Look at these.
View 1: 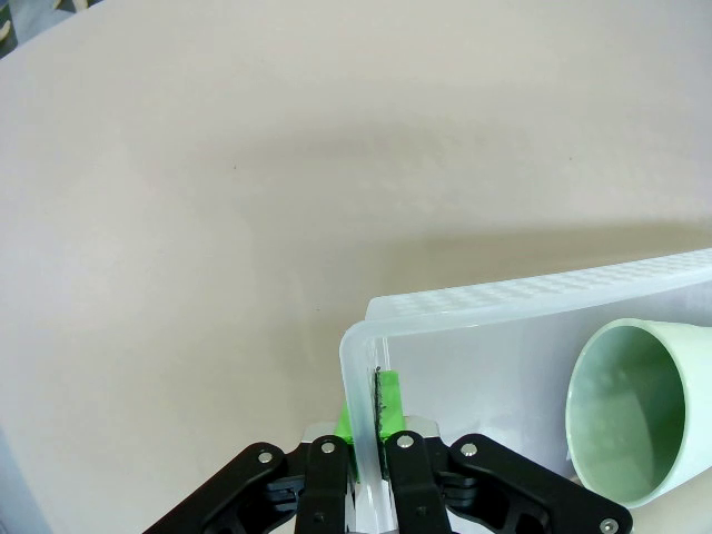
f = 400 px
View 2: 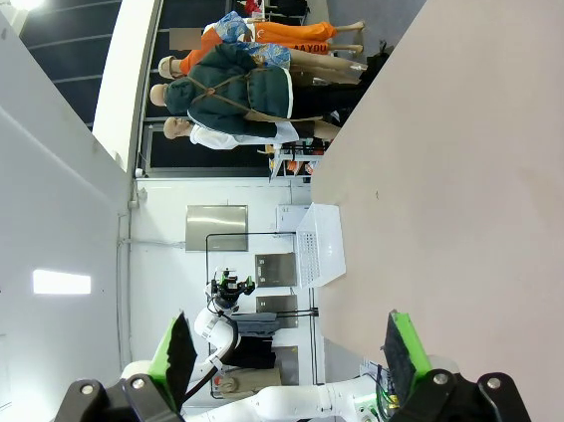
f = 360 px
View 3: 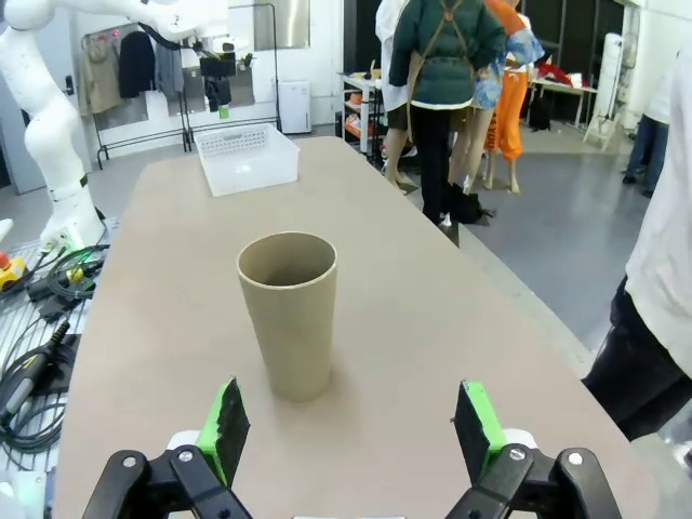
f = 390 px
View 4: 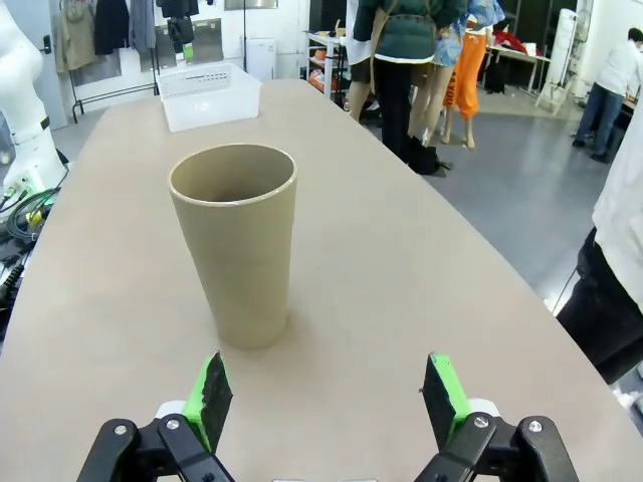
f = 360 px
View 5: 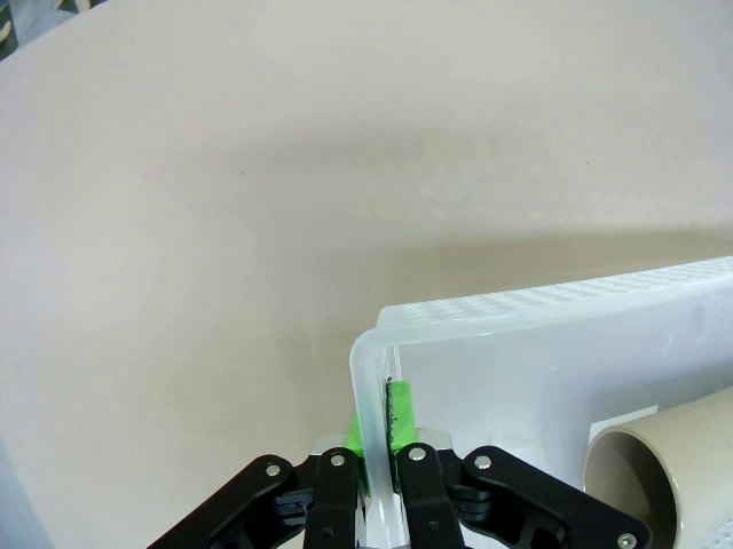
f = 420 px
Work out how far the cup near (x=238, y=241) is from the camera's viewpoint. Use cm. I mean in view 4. about 22 cm
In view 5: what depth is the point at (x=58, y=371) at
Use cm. about 25 cm
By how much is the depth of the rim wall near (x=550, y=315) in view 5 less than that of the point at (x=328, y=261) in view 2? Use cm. 84 cm
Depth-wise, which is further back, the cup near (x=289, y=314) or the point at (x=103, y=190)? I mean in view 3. the point at (x=103, y=190)
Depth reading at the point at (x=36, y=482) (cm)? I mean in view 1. about 28 cm
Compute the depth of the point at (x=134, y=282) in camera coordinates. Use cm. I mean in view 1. about 22 cm
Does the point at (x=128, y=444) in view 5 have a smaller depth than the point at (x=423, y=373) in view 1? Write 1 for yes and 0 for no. 0
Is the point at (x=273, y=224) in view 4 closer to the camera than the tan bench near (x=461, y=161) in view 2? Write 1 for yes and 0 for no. 1
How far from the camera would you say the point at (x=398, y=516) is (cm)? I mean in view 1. about 8 cm
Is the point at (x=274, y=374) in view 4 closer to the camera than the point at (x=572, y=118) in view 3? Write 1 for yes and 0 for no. 1
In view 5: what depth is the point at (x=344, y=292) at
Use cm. about 21 cm
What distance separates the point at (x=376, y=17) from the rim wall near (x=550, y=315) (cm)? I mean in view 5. about 17 cm
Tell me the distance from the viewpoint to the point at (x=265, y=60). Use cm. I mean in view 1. about 19 cm
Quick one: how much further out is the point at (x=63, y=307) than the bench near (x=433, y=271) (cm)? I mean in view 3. about 11 cm
